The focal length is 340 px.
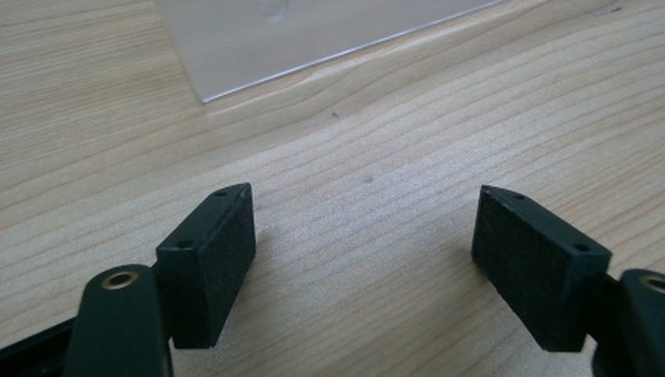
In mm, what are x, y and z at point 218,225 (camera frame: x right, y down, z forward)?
(-28, 9, 83)

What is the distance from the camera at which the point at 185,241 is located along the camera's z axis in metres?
0.075

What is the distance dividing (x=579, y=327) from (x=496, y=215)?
41 mm

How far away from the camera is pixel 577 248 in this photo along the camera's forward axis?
0.260 feet

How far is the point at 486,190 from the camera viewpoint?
128mm

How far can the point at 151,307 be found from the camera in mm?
61

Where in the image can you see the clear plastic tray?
[314,36]

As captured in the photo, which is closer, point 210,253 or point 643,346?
point 643,346

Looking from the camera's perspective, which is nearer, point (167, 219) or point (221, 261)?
point (221, 261)

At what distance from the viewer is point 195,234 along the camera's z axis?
0.077m

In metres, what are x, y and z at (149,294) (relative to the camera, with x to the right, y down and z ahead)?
(-0.035, 0.020, 0.064)

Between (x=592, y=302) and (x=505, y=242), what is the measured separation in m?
0.030

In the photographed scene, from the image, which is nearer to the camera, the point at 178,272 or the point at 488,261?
the point at 178,272

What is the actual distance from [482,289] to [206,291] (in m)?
0.115

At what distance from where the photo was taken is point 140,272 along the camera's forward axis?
2.78 inches

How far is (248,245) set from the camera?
11.5 cm

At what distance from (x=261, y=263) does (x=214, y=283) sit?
0.061 metres

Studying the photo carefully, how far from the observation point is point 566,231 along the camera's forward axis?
0.085m
